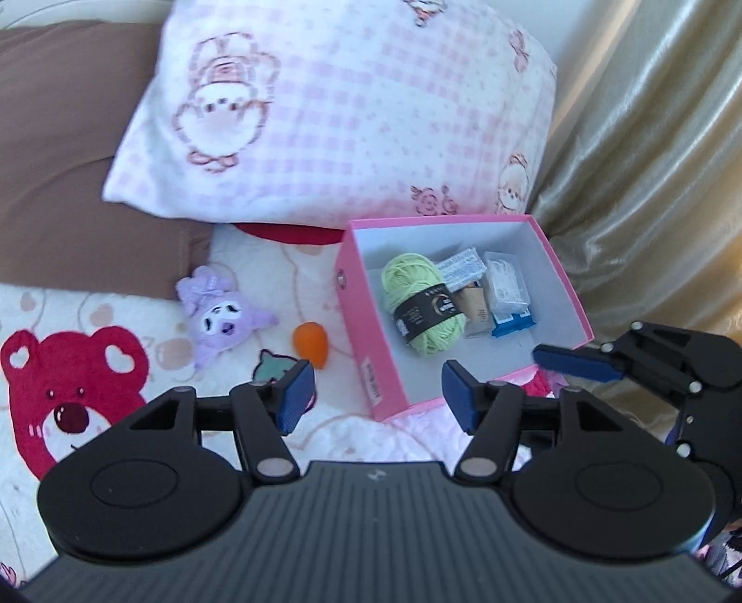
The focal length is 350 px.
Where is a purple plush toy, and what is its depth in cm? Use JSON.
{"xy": [222, 319], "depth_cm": 35.0}
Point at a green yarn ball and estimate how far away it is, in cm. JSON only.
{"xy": [408, 275], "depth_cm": 40.1}
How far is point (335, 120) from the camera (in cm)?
37.5
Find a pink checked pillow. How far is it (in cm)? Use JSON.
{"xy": [328, 114], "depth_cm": 36.5}
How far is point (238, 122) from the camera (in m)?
0.303
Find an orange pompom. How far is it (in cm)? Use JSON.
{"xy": [310, 336], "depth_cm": 37.4}
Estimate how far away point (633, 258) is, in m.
0.608
